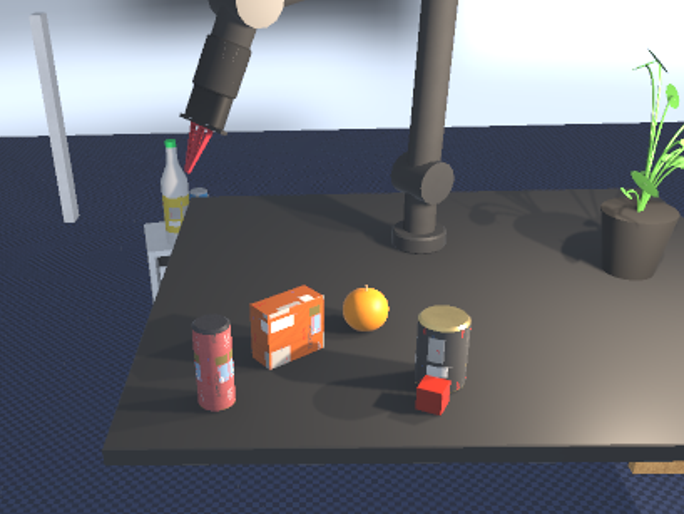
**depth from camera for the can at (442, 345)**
1.092m

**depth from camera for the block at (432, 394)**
1.073m

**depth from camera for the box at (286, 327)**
1.173m

